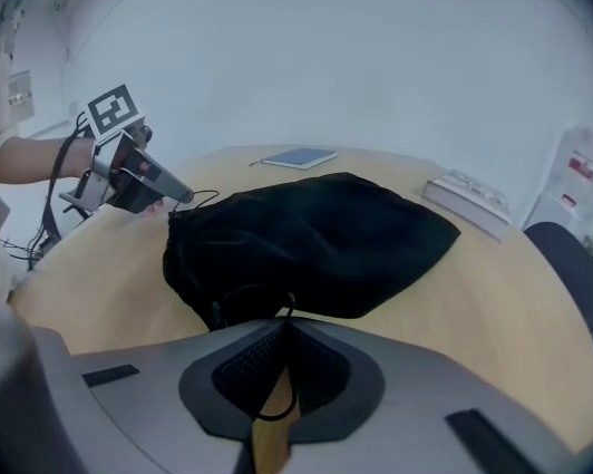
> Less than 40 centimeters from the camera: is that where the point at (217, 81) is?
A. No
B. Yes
A.
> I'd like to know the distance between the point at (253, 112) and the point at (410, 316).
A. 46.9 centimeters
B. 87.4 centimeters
B.
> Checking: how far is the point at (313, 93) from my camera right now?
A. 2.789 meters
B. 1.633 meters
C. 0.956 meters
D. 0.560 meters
D.
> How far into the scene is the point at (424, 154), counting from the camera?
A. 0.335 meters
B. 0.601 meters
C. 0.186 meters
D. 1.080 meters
B.
